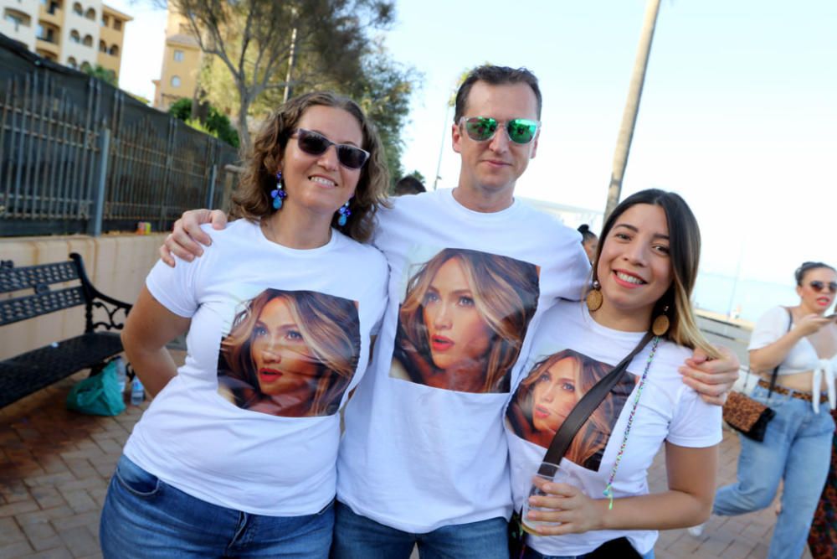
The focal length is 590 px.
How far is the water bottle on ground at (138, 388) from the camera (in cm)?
521.9
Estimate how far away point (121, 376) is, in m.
5.270
